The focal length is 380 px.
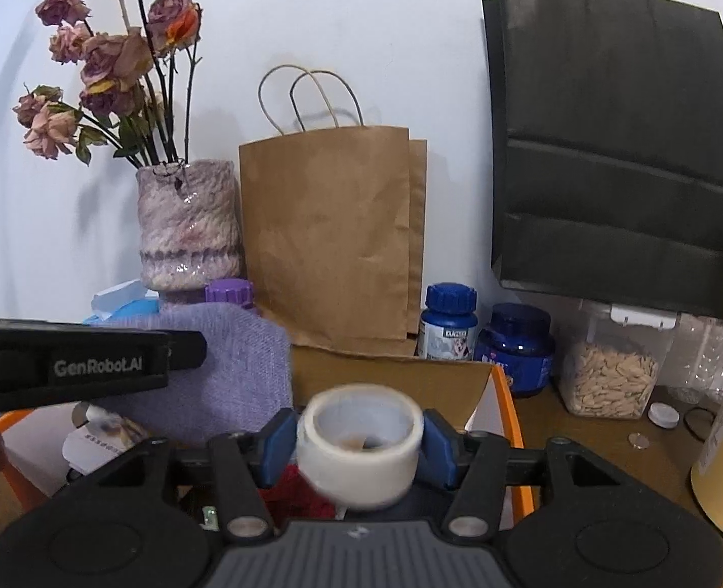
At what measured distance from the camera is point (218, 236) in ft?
1.332

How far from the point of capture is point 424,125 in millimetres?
396

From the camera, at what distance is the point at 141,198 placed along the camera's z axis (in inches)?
14.75

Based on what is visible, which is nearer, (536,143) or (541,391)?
(536,143)

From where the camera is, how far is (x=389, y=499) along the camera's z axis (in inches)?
4.67

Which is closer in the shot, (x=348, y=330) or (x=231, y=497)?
(x=231, y=497)

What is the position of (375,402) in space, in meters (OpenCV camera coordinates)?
(0.006, 0.044, 0.148)

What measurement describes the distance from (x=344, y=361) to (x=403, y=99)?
0.989 feet

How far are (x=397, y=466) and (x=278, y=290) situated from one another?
1.073 feet

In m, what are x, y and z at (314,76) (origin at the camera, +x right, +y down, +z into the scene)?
(-0.057, -0.268, 0.403)

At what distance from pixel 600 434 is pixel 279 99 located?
0.523m

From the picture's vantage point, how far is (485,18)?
0.317 meters

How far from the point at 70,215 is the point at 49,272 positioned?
0.599ft

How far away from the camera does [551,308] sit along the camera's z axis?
0.382 m

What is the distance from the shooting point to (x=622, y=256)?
26.5 centimetres

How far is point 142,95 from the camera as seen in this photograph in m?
0.306

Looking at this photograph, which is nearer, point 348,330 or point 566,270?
point 566,270
